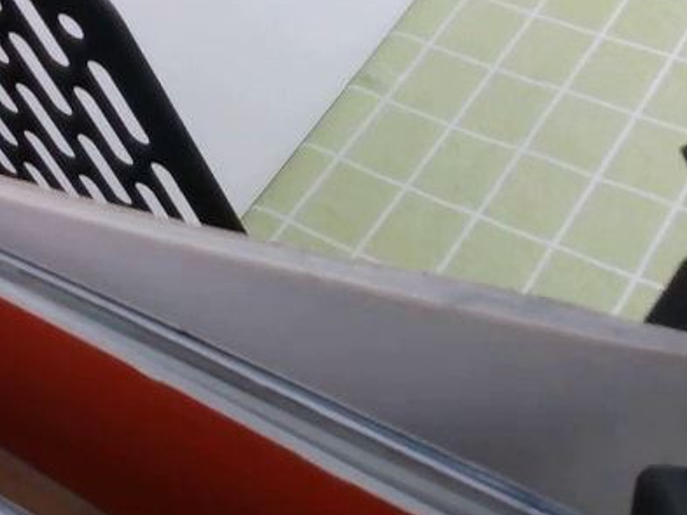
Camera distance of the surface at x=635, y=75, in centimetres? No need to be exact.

63

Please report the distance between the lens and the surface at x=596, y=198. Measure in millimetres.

573

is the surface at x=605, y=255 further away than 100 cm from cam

no

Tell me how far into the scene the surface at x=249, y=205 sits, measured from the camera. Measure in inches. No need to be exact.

23

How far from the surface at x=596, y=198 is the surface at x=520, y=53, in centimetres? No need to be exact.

13

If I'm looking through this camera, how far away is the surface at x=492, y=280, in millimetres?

542

